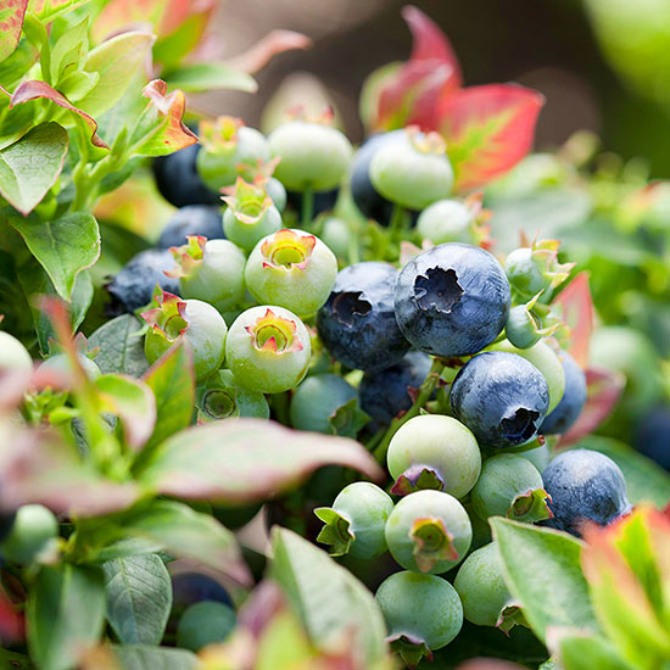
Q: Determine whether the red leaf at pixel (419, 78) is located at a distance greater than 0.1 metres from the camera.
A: yes
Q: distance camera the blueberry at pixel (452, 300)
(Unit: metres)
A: 0.147 metres
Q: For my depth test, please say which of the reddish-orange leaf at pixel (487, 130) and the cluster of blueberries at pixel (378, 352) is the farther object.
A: the reddish-orange leaf
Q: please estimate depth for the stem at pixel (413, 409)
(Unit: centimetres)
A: 15.3 centimetres
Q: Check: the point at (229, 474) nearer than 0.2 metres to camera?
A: yes
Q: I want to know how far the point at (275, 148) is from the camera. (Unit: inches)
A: 7.0 inches
